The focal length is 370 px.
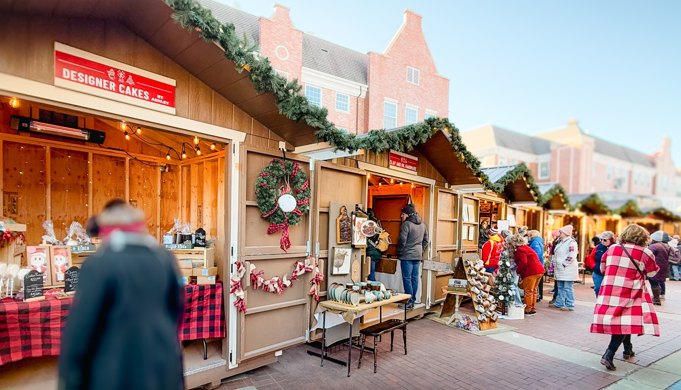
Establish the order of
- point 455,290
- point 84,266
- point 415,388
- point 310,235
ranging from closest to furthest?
1. point 84,266
2. point 415,388
3. point 310,235
4. point 455,290

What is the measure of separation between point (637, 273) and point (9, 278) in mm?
7102

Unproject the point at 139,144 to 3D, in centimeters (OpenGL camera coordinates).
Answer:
(-316, 79, -582)

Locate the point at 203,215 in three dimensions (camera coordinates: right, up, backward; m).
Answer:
(-2.09, -0.31, -5.65)

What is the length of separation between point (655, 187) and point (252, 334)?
2234 inches

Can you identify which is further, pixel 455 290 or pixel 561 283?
pixel 561 283

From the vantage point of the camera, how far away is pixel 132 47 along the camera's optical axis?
11.8 feet

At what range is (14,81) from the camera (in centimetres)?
288

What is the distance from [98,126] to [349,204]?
3.90m

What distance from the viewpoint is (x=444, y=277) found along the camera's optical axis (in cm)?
822

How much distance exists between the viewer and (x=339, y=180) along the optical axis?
578 cm

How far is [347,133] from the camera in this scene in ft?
15.6

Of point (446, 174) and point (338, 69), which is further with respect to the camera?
point (338, 69)

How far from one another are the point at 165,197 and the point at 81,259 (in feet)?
5.49

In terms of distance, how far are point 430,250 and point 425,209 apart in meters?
0.86

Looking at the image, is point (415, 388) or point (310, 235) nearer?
point (415, 388)

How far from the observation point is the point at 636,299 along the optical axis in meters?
4.71

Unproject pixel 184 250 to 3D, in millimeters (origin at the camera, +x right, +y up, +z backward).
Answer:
(-1997, -712, -4727)

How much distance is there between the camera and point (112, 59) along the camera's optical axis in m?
3.44

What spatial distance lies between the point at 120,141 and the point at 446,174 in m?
6.10

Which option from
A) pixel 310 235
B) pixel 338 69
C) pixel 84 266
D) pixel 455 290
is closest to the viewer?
pixel 84 266

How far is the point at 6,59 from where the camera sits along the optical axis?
285 cm

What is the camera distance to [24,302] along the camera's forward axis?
11.3 ft
